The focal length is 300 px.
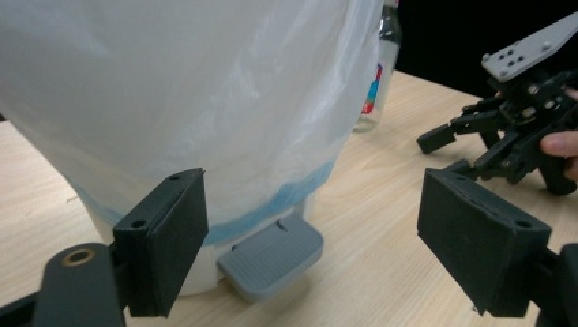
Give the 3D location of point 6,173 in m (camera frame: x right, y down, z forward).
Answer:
(-0.273, 0.010, 0.284)

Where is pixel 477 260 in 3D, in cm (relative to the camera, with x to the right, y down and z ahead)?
(4.7, 2.4, 7.3)

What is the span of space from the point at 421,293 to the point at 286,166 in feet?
0.473

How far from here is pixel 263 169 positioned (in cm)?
15.7

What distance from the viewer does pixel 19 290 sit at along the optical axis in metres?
0.194

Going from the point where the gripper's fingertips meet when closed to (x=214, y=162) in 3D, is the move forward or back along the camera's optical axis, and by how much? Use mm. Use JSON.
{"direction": "forward", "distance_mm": 23}

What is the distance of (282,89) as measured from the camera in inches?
5.55

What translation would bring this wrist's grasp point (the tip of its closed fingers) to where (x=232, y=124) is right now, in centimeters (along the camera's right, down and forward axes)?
(-3.5, -2.5, 1.8)

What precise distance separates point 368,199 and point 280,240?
125mm

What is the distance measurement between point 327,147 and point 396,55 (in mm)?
233

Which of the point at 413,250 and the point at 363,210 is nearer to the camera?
the point at 413,250

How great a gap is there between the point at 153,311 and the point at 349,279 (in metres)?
0.180

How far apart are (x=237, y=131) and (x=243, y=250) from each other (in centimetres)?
9.5

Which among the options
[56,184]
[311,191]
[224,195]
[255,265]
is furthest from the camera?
[56,184]

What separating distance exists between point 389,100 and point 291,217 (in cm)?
36.4

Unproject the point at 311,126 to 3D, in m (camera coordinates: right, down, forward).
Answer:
(0.012, -0.021, 0.166)

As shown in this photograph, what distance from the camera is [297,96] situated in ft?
0.496

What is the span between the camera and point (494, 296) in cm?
6.8

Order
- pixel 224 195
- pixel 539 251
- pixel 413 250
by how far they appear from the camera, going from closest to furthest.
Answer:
pixel 539 251 < pixel 224 195 < pixel 413 250

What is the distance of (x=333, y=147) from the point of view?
0.632 ft

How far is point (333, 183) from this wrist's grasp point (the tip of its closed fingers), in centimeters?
20.2

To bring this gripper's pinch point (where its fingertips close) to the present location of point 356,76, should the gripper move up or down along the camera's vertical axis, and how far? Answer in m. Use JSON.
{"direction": "up", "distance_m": 0.059}

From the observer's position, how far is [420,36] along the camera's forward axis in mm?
940

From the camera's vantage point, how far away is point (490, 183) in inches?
13.28

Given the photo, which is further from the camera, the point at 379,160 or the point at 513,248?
the point at 379,160

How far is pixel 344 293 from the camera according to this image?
8.35 inches
